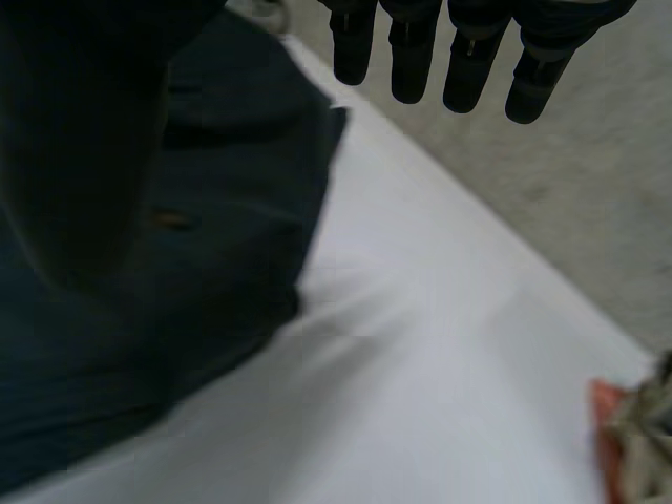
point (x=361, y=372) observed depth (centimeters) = 26
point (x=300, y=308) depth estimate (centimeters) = 27
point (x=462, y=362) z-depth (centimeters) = 33
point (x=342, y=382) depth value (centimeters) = 25
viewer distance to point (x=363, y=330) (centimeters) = 29
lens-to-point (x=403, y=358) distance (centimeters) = 29
